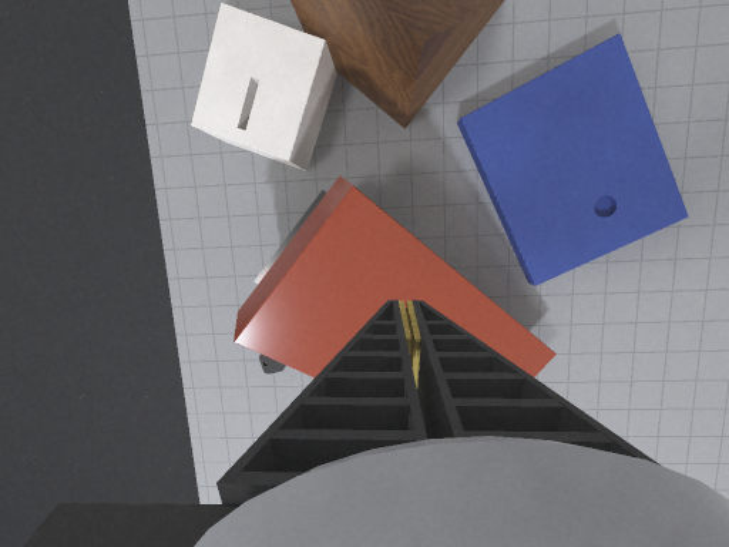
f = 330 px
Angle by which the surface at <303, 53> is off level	0 degrees
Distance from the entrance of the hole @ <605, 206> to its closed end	0.5 cm
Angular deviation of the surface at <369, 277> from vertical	66 degrees
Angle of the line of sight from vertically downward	10 degrees
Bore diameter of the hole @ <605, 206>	1.5 cm
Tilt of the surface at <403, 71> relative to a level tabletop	90 degrees
